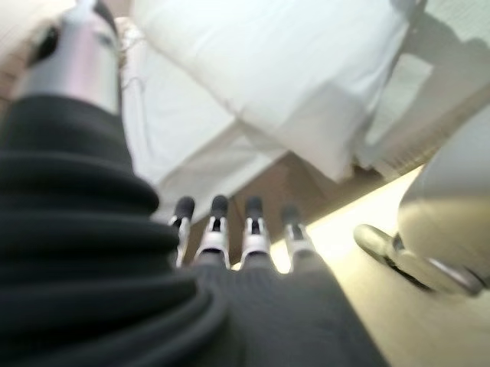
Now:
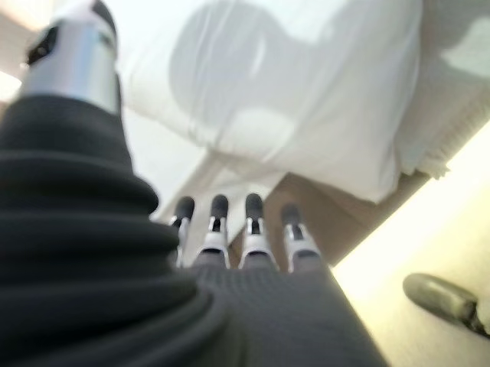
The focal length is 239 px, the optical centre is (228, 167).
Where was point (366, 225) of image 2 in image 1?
[329, 199]
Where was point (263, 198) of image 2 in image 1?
[265, 165]
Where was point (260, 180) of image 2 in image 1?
[266, 151]
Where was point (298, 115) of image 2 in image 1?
[295, 107]
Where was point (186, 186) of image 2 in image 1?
[213, 139]
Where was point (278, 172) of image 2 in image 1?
[281, 149]
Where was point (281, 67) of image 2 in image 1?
[293, 73]
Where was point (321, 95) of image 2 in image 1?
[313, 98]
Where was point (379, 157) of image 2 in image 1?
[341, 149]
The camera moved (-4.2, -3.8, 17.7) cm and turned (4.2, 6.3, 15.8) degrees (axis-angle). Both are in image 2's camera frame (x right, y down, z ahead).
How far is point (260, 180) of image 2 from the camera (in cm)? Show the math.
In image 1: (266, 151)
Lens distortion: small
Without the rotation = (266, 151) rotated by (-4.2, -6.3, -15.8) degrees = (236, 162)
Disparity in x = 236 − 260 = -24 px
Pixels from centre = 236 − 228 = 8 px
Depth = (focal length × move right − pixels from centre × move ahead) / disparity = (239 × (-4.2) − 8 × 17.7) / (-24) = (-1003.8 − 141.6) / (-24) = -1145.4 / (-24) = 47.7 cm
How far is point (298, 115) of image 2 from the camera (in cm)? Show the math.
In image 1: (295, 107)
Lens distortion: small
Without the rotation = (295, 107) rotated by (-4.2, -6.3, -15.8) degrees = (251, 114)
Disparity in x = 251 − 298 = -47 px
Pixels from centre = 251 − 228 = 23 px
Depth = (focal length × move right − pixels from centre × move ahead) / disparity = (239 × (-4.2) − 23 × 17.7) / (-47) = (-1003.8 − 407.1) / (-47) = -1410.9 / (-47) = 30.0 cm
